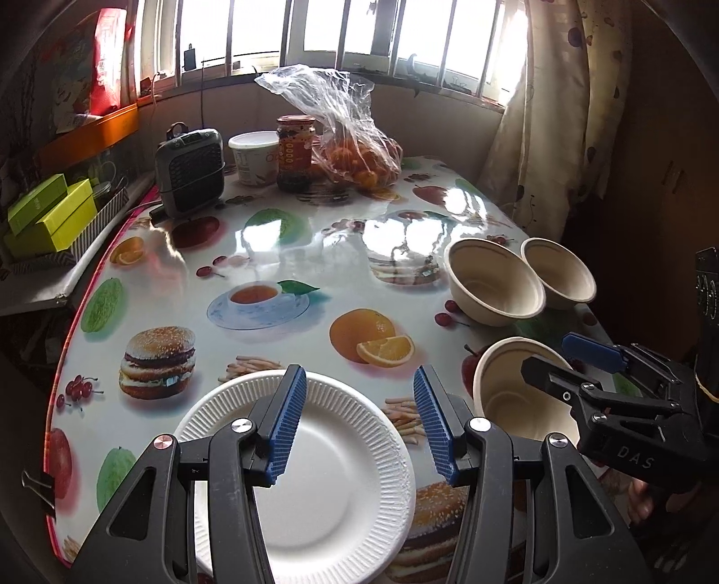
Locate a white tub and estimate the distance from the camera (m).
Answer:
(253, 157), 0.419 m

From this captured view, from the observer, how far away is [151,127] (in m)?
0.459

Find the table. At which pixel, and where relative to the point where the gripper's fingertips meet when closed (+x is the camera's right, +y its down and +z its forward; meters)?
(314, 251), offset (-0.055, -0.099, 0.214)

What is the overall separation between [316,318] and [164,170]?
31.5 cm

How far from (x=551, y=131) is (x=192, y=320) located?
767 millimetres

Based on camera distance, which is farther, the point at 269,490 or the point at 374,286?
the point at 374,286

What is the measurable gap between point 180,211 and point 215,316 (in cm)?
22.9

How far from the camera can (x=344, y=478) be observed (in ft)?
0.569

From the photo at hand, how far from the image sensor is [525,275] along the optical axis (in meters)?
0.297

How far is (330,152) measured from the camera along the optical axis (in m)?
0.464

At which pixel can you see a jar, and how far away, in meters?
(295,152), 0.402 meters

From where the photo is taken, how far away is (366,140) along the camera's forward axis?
0.464 m

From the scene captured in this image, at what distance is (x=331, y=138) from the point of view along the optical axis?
451mm

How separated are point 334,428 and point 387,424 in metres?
0.039

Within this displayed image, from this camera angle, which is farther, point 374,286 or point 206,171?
point 206,171

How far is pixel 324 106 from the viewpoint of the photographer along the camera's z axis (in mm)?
421

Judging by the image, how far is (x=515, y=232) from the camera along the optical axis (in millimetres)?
439

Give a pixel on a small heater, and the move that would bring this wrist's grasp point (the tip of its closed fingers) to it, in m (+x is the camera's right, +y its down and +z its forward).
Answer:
[188, 170], offset (-0.253, -0.231, 0.194)

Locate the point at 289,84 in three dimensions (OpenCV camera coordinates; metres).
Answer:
(-0.125, -0.400, 0.382)

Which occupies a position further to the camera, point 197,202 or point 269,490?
point 197,202

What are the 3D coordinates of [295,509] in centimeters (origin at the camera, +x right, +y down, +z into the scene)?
(-4.5, 14.8, 15.3)
